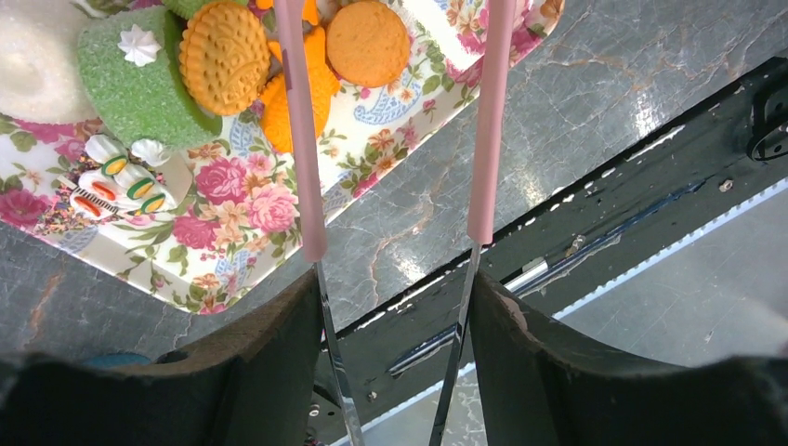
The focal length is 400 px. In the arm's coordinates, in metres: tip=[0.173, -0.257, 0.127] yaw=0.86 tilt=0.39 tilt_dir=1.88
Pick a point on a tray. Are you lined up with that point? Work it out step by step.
Tray: at (195, 255)
Going straight down, the gripper lands at: (356, 158)
Offset right in the image: about -0.107 m
Offset up in the image: about -0.057 m
Image right, in the arm's axes = (cos(yaw), sin(yaw)) = (cos(0.86), sin(0.86)) = (0.652, 0.758)
Image up, in the arm's axes = (-sin(yaw), cos(yaw)) = (-0.758, 0.652)
Move = offset right * image right + offset up * image up = -0.107 * (0.652, 0.758) + (-0.057) * (-0.758, 0.652) = (-0.027, -0.118) m
Target = tip + move = (0.173, -0.257) + (-0.027, -0.118) = (0.146, -0.375) m
Distance to move = sqrt((-0.027)^2 + (-0.118)^2) = 0.121 m
Lined up (within 0.02 m)? 0.121 >= 0.02, so no
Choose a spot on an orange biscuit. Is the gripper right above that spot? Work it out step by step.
Orange biscuit: at (368, 41)
Going straight down, the gripper lands at: (356, 158)
Offset right in the image: about 0.009 m
Offset up in the image: about 0.067 m
Image right, in the arm's axes = (cos(yaw), sin(yaw)) = (cos(0.86), sin(0.86)) = (0.652, 0.758)
Image up, in the arm's axes = (-sin(yaw), cos(yaw)) = (-0.758, 0.652)
Move = offset right * image right + offset up * image up = 0.009 * (0.652, 0.758) + 0.067 * (-0.758, 0.652) = (-0.045, 0.051) m
Target = tip + move = (0.173, -0.257) + (-0.045, 0.051) = (0.128, -0.206) m
Distance to move = sqrt((-0.045)^2 + 0.051^2) = 0.068 m
Lined up (within 0.02 m)? 0.068 >= 0.02, so no
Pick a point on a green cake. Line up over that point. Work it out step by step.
Green cake: at (143, 102)
Going straight down, the gripper lands at: (356, 158)
Offset right in the image: about -0.089 m
Offset up in the image: about 0.053 m
Image right, in the arm's axes = (cos(yaw), sin(yaw)) = (cos(0.86), sin(0.86)) = (0.652, 0.758)
Image up, in the arm's axes = (-sin(yaw), cos(yaw)) = (-0.758, 0.652)
Move = offset right * image right + offset up * image up = -0.089 * (0.652, 0.758) + 0.053 * (-0.758, 0.652) = (-0.098, -0.033) m
Target = tip + move = (0.173, -0.257) + (-0.098, -0.033) = (0.075, -0.290) m
Distance to move = sqrt((-0.098)^2 + (-0.033)^2) = 0.103 m
Already lined up (within 0.02 m)? 0.103 >= 0.02, so no
